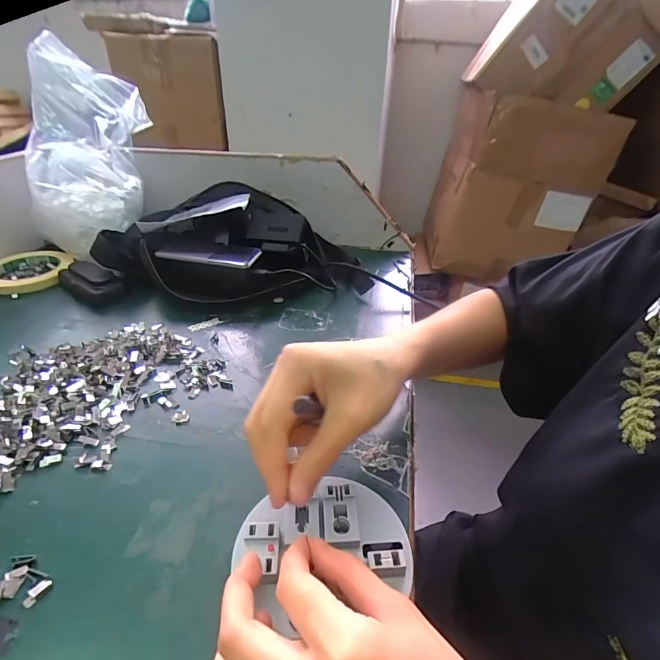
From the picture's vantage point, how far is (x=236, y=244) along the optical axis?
516 millimetres

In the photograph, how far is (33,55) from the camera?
49.3cm

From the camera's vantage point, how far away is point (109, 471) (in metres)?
0.29

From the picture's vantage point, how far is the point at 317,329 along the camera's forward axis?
1.465ft

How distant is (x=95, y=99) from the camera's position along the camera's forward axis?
48.7 centimetres

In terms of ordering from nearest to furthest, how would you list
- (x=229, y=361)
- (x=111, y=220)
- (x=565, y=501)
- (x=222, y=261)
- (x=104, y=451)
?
(x=565, y=501), (x=104, y=451), (x=229, y=361), (x=222, y=261), (x=111, y=220)

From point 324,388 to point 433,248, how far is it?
1418 millimetres

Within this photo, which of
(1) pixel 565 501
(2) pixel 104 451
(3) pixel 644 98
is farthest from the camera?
(3) pixel 644 98

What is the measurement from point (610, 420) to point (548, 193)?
128.2 centimetres

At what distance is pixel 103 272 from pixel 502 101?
1.24m

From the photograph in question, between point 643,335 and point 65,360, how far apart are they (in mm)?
457

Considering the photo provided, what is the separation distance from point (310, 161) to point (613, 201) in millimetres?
1220

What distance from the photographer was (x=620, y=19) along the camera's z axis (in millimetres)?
1080

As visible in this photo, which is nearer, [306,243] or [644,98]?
[306,243]

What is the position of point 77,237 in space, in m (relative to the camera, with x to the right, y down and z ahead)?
(-0.334, -0.122, 0.519)

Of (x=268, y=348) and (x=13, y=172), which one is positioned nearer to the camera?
(x=268, y=348)

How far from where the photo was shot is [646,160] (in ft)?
4.10

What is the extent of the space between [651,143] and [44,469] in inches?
65.76

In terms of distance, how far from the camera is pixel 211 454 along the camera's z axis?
0.30 metres

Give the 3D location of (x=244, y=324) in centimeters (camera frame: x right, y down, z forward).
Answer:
(-9.9, -0.6, 45.5)

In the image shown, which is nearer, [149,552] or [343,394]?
[343,394]

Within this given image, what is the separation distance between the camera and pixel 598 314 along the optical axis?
26.9 cm

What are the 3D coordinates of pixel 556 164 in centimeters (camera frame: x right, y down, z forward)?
(71.6, -52.2, 124.1)
